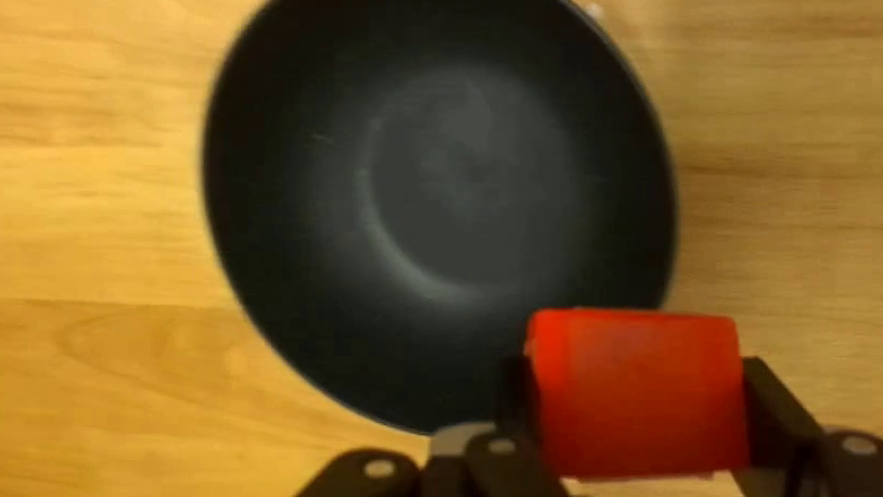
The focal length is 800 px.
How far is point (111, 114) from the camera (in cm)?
37.6
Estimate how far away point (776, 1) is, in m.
0.284
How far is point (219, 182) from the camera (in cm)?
29.9
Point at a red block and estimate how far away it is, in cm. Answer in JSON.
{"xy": [642, 391], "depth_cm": 15.2}
